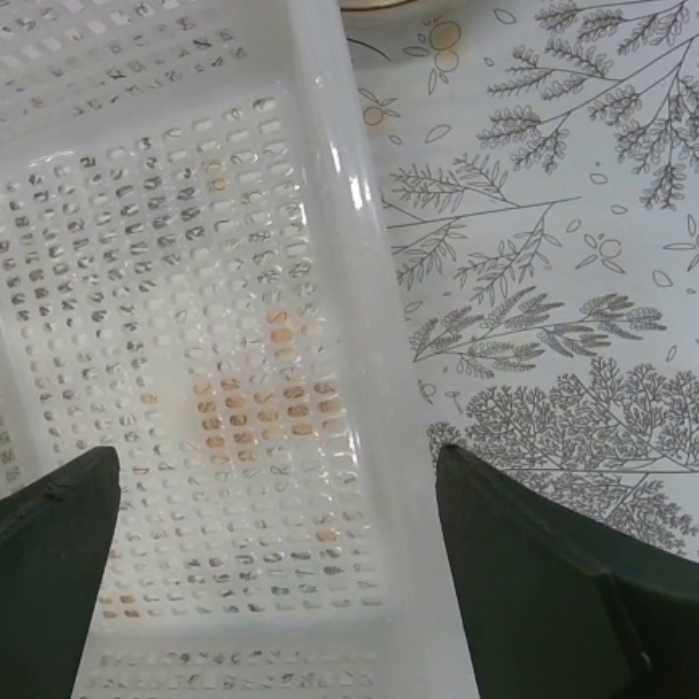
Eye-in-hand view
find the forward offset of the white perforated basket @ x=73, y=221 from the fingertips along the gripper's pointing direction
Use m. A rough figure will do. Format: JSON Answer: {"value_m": 0.19}
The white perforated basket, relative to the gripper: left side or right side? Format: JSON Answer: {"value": "left"}
